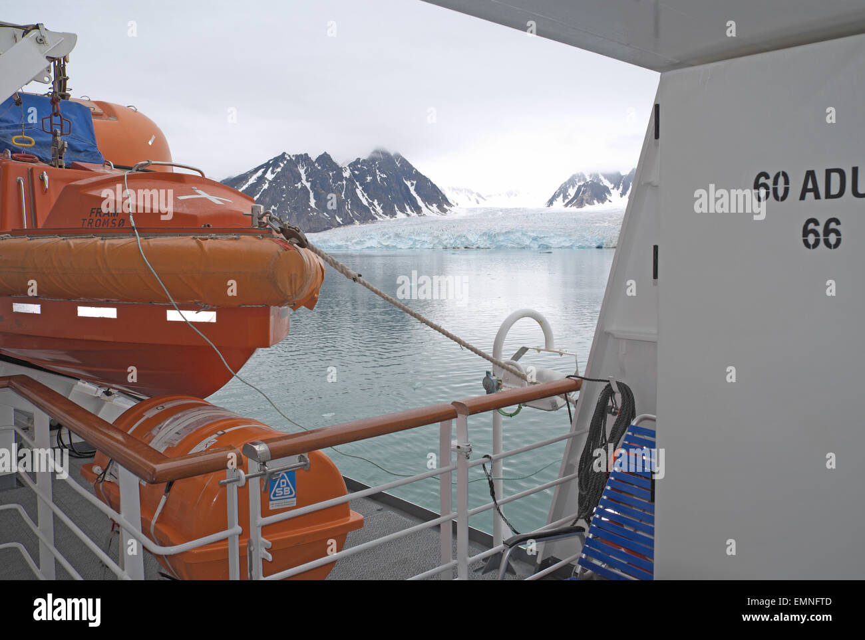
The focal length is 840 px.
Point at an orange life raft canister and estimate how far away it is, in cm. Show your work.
Pixel: (209, 496)
Edges: (98, 452), (342, 545)
Apparent span = sqrt((342 - 98)^2 + (545 - 452)^2) = 261 px
True span: about 108.4 cm
Distance = focal length * true span / apparent span = 840 * 108.4 / 261 = 348.9 cm
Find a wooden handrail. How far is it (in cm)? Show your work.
Pixel: (410, 420)
Edges: (270, 448), (581, 381)
Apparent span = sqrt((581 - 270)^2 + (448 - 381)^2) = 318 px
True span: about 109.2 cm
Distance = focal length * true span / apparent span = 840 * 109.2 / 318 = 288.5 cm
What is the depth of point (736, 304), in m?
2.316
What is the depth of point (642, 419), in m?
3.365
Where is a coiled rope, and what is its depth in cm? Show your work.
Pixel: (599, 441)
Edges: (575, 522), (619, 383)
Apparent span = sqrt((619 - 575)^2 + (522 - 383)^2) = 146 px
True span: about 59.6 cm
Distance = focal length * true span / apparent span = 840 * 59.6 / 146 = 342.9 cm
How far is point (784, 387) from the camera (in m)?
2.251
